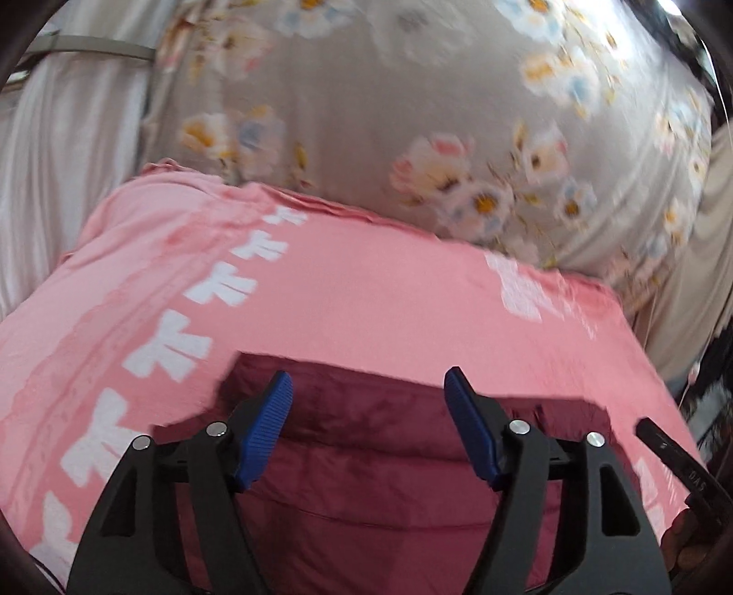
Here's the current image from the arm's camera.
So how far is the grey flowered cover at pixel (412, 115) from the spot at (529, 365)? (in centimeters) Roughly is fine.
54
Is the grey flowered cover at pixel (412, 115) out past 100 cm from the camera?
No.
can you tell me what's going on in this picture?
a gripper with blue-padded fingers is over a dark maroon quilted fabric item lying on a pink cloth with white bows, with a grey floral fabric behind it.
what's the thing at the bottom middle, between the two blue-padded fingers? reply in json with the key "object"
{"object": "dark maroon quilted fabric item"}
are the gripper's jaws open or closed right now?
open
